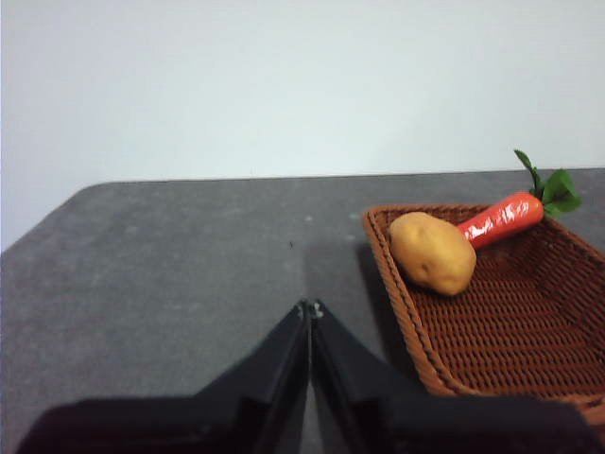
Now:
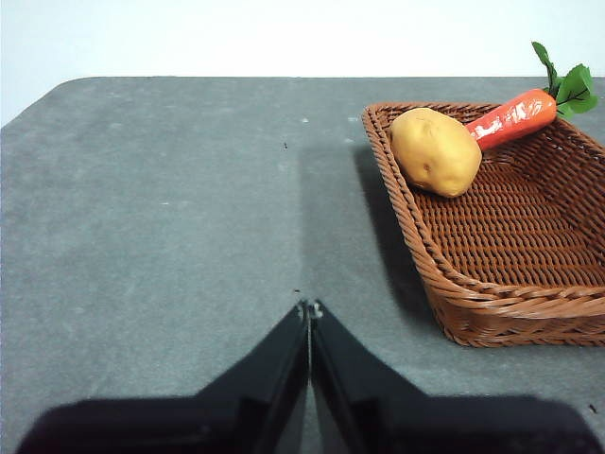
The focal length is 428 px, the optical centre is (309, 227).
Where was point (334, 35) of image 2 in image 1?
[334, 140]
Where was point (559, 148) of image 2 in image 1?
[550, 245]
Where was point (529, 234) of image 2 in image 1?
[529, 332]
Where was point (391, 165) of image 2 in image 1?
[391, 269]
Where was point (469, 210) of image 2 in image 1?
[469, 308]
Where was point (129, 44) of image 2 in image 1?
[147, 153]
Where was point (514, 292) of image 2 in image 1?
hidden
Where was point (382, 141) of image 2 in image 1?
[381, 244]
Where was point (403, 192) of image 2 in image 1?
[402, 297]
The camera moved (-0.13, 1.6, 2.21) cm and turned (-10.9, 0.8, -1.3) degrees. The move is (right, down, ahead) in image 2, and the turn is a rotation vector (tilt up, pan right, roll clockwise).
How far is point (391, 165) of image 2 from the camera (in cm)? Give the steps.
Match in image 1: (391, 269)
Lens distortion: small
With the camera's turn undone = (391, 269) rotated by (10.9, -0.8, 1.3) degrees = (385, 189)
Parallax in y = 189 - 165 = 24 px
Pixels from centre = 189 - 227 = -38 px
Depth = (focal length * move down - pixels from centre * move ahead) / parallax = (428 * 1.6 - (-38) * 2.21) / 24 = (684.8 - (-83.98)) / 24 = 768.78 / 24 = 32.0 cm
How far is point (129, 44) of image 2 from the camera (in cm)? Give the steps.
Match in image 1: (147, 153)
Lens distortion: small
With the camera's turn undone = (147, 153) rotated by (10.9, -0.8, 1.3) degrees = (134, 60)
Parallax in y = 60 - 44 = 16 px
Pixels from centre = 60 - 227 = -167 px
Depth = (focal length * move down - pixels from centre * move ahead) / parallax = (428 * 1.6 - (-167) * 2.21) / 16 = (684.8 - (-369.07)) / 16 = 1053.87 / 16 = 65.9 cm
